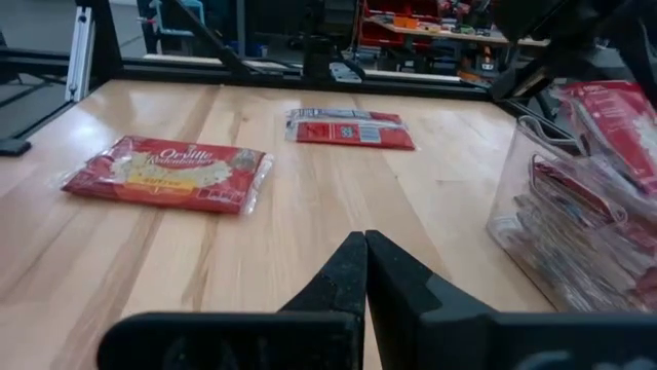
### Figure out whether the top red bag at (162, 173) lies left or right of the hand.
left

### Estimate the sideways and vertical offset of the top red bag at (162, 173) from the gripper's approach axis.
left: 17.3 cm, down: 4.4 cm

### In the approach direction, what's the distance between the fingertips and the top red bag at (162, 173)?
20.8 cm

